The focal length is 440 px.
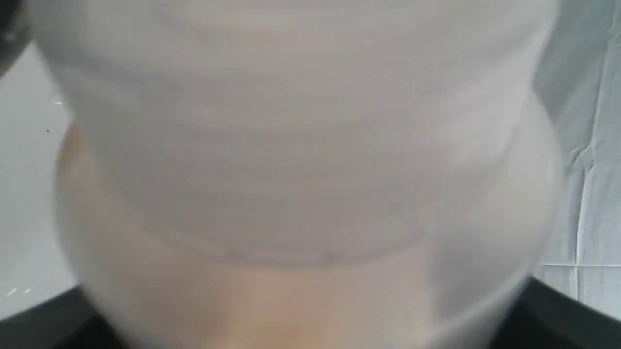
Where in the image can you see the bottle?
(310, 170)

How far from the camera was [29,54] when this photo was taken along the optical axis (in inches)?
8.50

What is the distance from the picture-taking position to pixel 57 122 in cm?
23.1

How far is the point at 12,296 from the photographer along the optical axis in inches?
8.06

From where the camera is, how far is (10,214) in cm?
20.6

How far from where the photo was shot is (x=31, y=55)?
0.217 metres

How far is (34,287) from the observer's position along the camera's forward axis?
0.709ft

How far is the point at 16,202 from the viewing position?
0.209 meters
